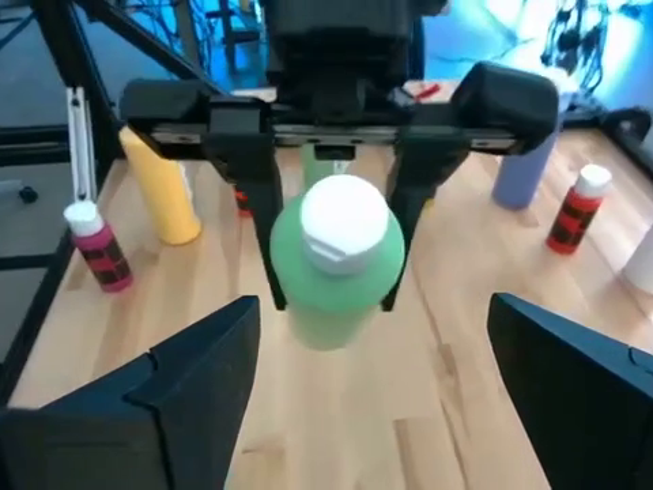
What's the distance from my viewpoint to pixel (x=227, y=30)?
2.795 meters
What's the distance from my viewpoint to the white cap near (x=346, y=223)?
0.133 meters
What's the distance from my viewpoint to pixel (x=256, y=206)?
0.192 meters
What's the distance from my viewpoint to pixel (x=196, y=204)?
0.557 meters
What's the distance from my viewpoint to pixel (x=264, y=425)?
0.360 meters
